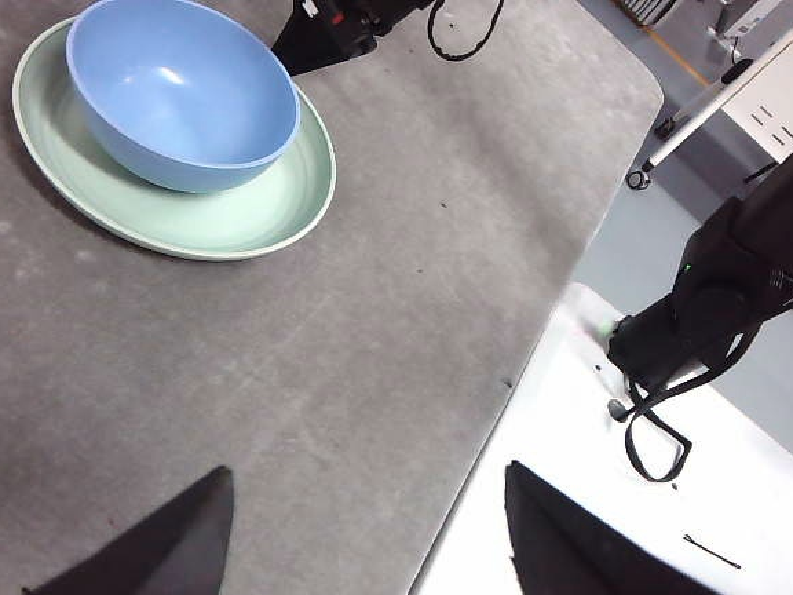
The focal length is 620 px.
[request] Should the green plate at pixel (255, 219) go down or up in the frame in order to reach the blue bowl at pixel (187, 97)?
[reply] Up
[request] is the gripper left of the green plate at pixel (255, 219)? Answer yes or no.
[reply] No
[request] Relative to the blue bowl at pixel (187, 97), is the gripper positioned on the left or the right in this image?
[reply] Right
